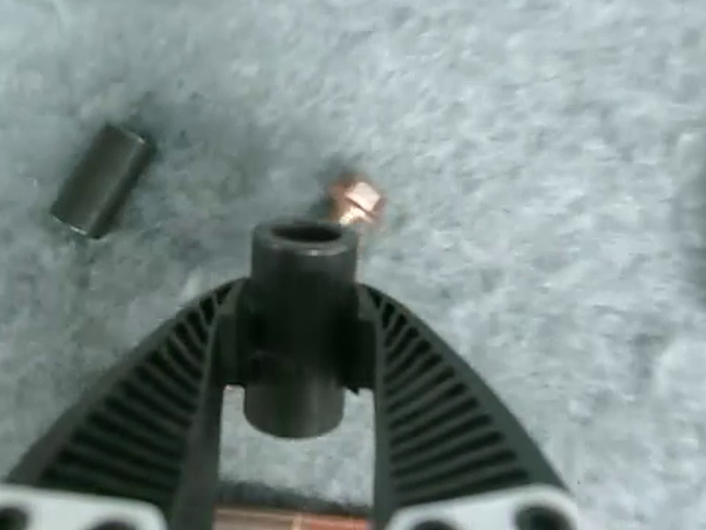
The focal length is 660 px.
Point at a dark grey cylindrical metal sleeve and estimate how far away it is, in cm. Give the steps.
Pixel: (96, 191)
Opposite edges: (72, 229), (131, 131)
Apparent size = √((131 − 72)² + (229 − 131)²) = 114 px
Real size ≈ 3.4 cm
Depth = focal length × real size ÷ apparent size = 660 × 3.4 ÷ 114 = 19.7 cm
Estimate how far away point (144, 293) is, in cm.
20.6
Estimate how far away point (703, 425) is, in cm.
17.9
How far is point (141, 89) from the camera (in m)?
0.220
